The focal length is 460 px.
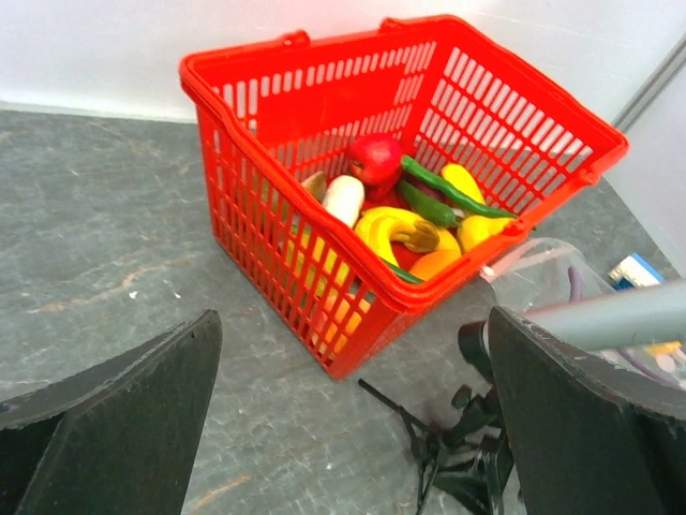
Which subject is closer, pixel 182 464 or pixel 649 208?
pixel 182 464

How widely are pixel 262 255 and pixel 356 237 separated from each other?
19.4cm

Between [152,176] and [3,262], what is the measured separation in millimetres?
208

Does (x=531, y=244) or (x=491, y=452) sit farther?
(x=531, y=244)

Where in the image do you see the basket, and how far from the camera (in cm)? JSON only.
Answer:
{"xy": [250, 160], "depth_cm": 38.3}

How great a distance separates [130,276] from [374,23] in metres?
0.51

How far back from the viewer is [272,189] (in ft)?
1.35

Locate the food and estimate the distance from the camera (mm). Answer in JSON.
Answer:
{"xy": [426, 204], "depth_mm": 664}

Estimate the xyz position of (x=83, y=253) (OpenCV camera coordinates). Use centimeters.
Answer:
(-30.3, -0.4, 54.9)

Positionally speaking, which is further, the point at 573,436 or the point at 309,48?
the point at 309,48

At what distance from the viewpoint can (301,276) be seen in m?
0.45

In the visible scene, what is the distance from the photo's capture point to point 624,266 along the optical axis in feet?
2.45

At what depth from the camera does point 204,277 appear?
0.57 m

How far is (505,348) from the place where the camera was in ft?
0.42

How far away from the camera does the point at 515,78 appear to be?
2.035 feet

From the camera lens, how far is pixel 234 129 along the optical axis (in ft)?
1.27

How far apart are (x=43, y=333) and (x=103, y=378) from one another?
473 millimetres

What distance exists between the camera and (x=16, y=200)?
0.57 meters

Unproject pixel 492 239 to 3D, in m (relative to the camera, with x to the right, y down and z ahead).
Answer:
(0.125, -0.015, 0.383)
